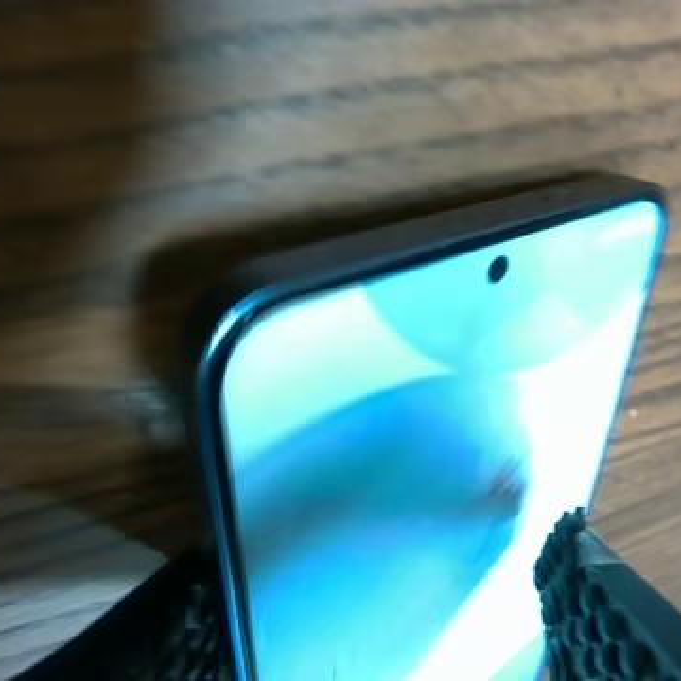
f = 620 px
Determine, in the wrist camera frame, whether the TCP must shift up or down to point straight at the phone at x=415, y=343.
Head up to aim at the phone at x=415, y=343.
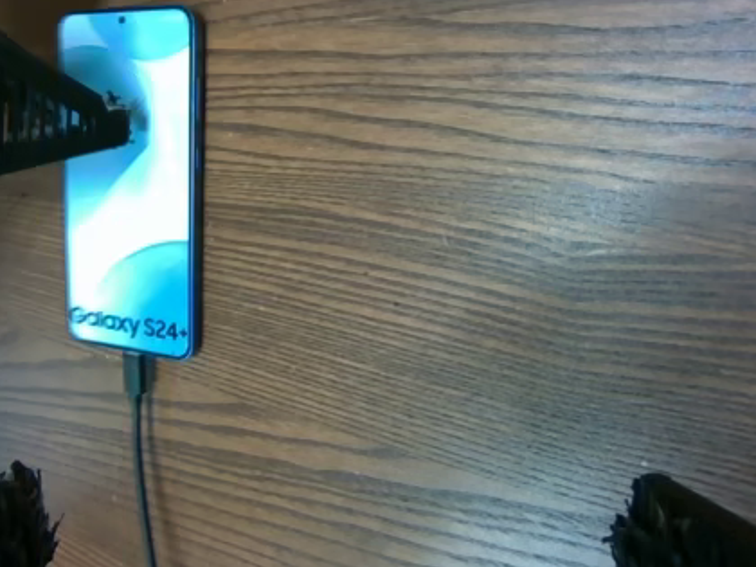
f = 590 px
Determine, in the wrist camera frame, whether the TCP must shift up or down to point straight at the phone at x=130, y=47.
Head up to aim at the phone at x=130, y=47.
